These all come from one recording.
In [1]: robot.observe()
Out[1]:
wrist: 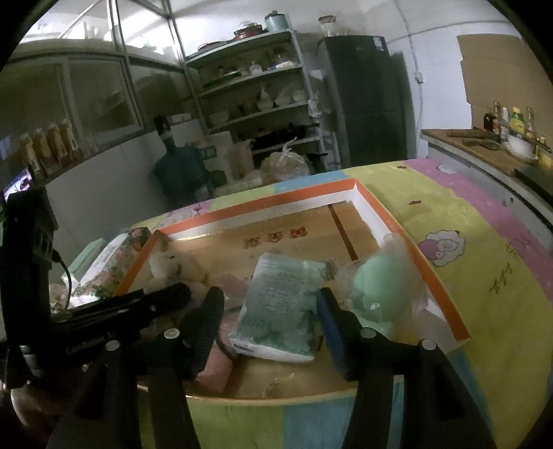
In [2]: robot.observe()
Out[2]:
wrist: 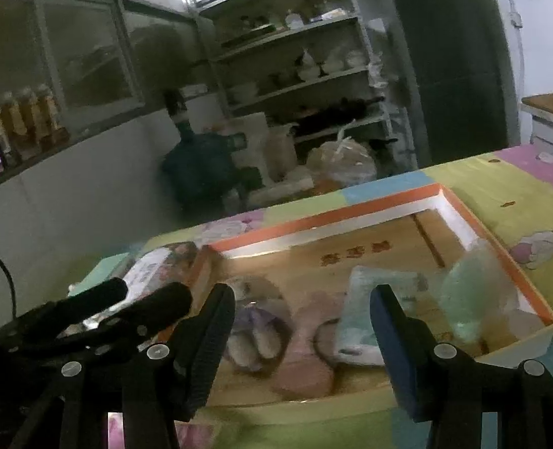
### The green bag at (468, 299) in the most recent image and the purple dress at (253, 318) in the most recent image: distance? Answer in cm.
15.8 centimetres

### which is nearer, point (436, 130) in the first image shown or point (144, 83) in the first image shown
point (436, 130) in the first image shown

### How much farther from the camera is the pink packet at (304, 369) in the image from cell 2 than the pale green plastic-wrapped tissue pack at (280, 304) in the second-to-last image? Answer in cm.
6.5 centimetres

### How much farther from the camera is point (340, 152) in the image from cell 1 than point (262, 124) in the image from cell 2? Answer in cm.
48.6 centimetres

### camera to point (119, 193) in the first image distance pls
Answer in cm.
69.6 centimetres

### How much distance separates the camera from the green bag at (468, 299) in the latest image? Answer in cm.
16.7 centimetres

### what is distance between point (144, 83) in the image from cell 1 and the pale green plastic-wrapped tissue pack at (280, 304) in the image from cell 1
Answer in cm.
165.6 centimetres

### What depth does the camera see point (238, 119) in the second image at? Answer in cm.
136.2 centimetres

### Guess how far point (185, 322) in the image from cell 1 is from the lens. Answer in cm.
8.3 centimetres

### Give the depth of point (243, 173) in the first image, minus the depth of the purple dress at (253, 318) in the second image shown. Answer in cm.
117.9 centimetres

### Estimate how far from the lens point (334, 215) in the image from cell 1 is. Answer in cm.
25.0 centimetres

